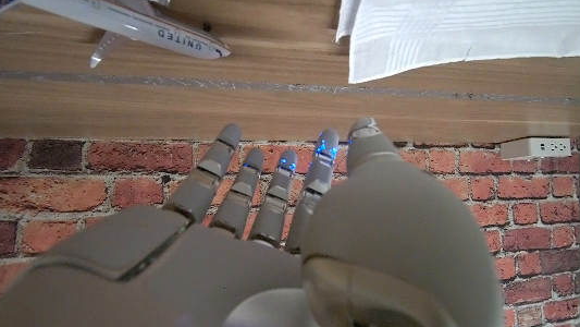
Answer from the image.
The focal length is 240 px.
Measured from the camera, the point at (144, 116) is 358 millimeters away.
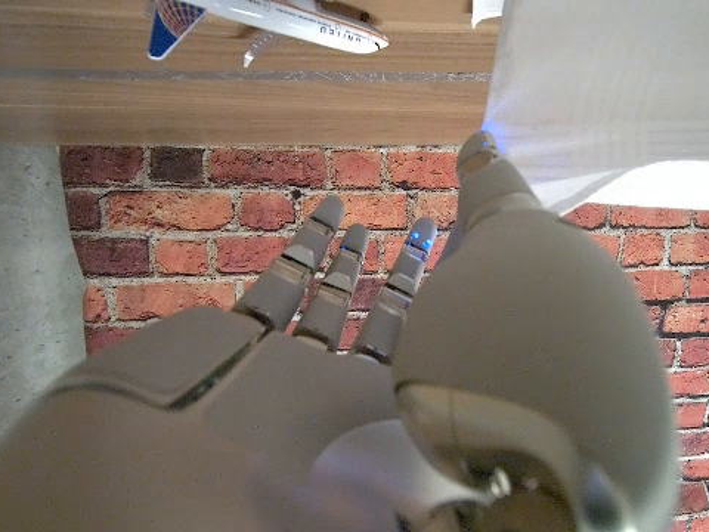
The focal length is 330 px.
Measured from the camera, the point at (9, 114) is 441 millimeters away.
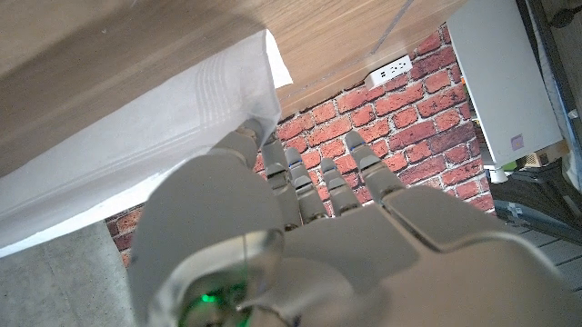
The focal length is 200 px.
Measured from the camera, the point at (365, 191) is 815 millimeters away.
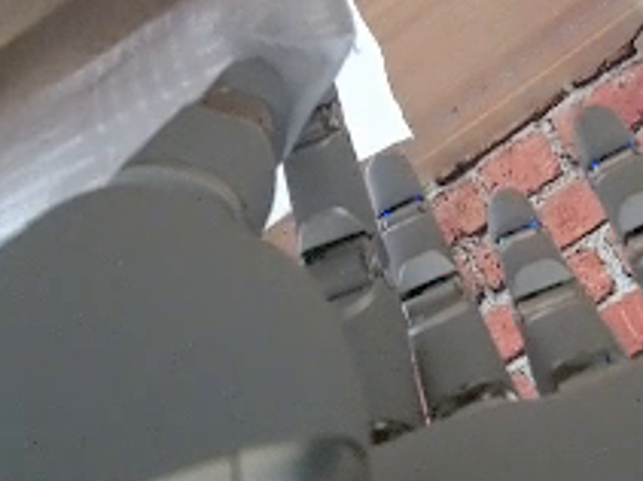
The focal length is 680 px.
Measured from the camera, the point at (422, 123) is 490 millimeters away.
